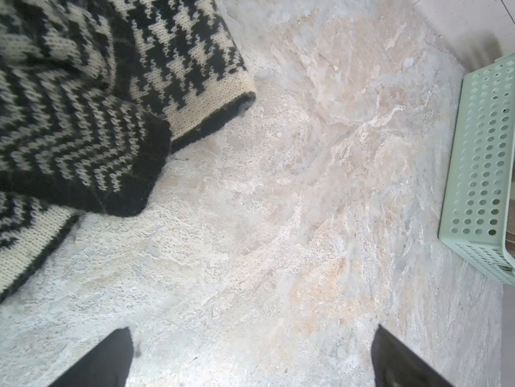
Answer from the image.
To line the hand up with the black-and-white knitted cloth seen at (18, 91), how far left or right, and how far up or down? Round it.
10 centimeters left and 7 centimeters up.

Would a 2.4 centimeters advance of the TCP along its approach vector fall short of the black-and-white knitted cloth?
Yes.

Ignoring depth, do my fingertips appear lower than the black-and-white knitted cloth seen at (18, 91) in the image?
Yes.

